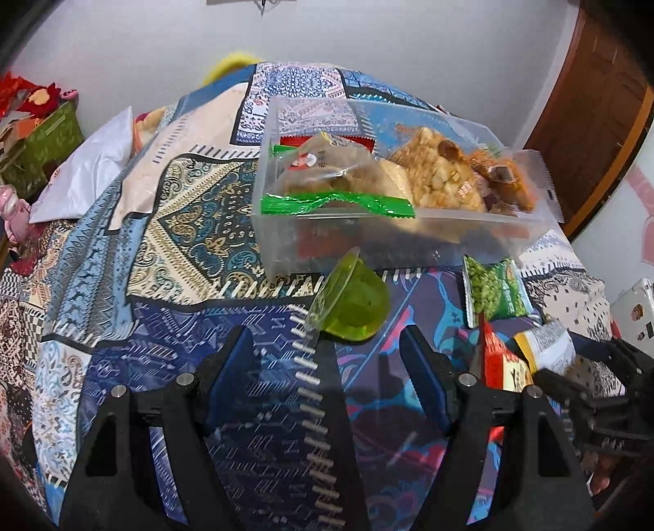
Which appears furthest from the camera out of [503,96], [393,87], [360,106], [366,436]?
[503,96]

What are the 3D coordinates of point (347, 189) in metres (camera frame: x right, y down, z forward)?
(0.011, -0.039, 0.129)

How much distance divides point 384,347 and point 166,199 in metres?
0.249

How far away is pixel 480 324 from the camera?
0.409 ft

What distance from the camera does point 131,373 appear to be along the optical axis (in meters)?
0.116

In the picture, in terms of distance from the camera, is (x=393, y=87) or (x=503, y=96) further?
(x=503, y=96)

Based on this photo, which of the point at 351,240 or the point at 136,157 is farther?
the point at 136,157

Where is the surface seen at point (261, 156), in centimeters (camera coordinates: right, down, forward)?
(-4.1, -6.7, 14.3)

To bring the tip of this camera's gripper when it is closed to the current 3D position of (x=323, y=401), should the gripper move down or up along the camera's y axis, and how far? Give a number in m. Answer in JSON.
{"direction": "down", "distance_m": 0.044}

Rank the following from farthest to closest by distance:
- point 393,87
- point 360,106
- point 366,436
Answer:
point 393,87 → point 360,106 → point 366,436

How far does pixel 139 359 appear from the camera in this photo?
0.402ft

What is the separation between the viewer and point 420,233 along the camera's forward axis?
0.154 metres

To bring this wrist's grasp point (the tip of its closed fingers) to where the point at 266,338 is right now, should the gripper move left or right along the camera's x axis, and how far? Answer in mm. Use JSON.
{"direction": "left", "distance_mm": 38}

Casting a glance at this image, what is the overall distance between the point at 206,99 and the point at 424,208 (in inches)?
19.31

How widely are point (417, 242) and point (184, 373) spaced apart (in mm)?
153

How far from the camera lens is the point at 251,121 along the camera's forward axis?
28.7 centimetres

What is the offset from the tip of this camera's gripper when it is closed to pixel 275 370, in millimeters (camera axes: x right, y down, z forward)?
(-31, 29, 8)

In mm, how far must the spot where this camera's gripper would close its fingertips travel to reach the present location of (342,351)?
28

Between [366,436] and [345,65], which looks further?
[345,65]

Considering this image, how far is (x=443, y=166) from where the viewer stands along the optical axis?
15.0 centimetres

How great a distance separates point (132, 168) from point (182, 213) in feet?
0.576

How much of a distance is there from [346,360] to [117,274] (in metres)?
0.218

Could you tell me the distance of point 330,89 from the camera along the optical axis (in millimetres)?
351

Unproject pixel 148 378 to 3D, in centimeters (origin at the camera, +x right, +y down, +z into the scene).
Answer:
(-11.4, 7.3, 11.8)

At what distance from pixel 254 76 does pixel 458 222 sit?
0.433 meters

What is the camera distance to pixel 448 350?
0.149 metres

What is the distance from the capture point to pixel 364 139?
0.721 feet
